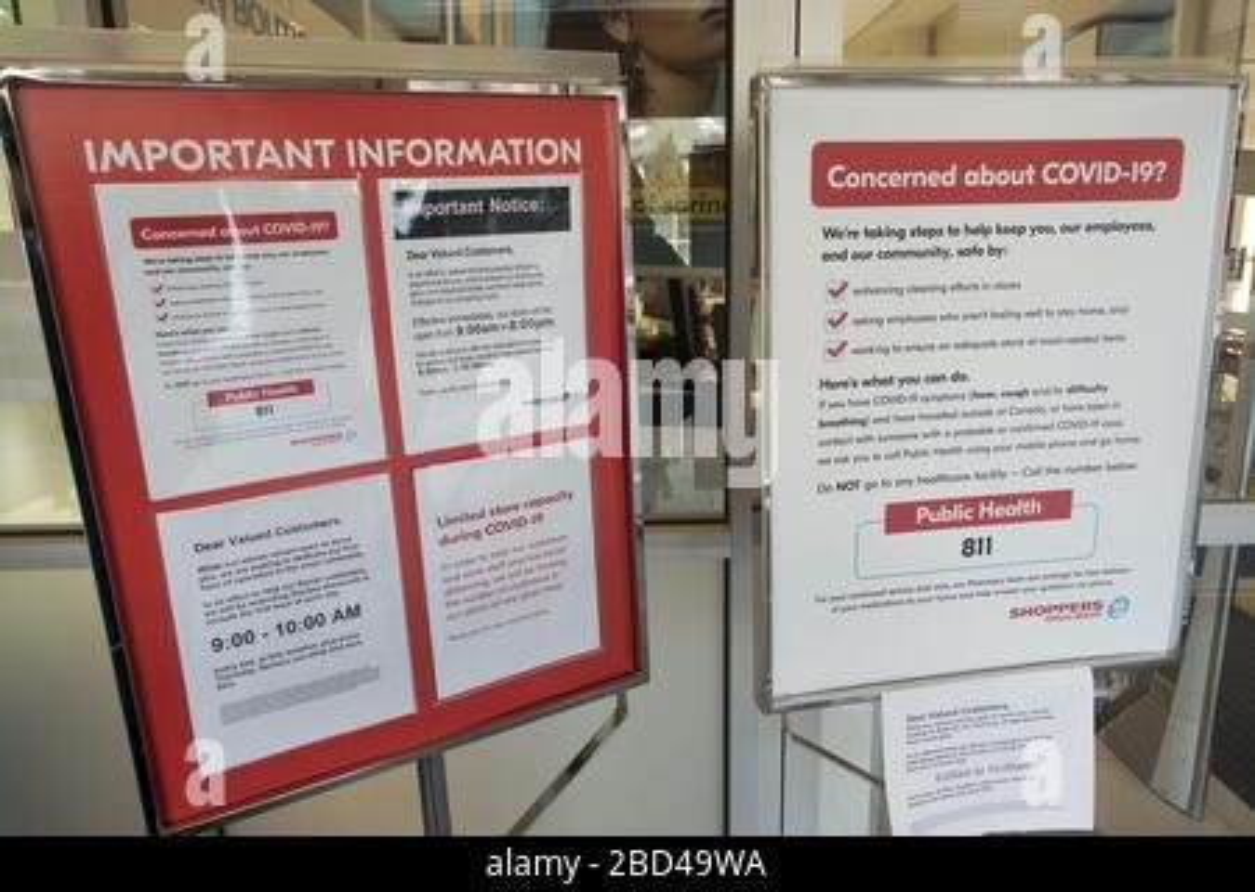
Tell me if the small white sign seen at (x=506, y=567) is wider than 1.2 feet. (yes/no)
No.

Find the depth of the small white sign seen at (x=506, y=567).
~4.7 feet.

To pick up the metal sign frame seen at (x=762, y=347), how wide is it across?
~1.7 feet.

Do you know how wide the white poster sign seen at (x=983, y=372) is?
~1.7 feet.

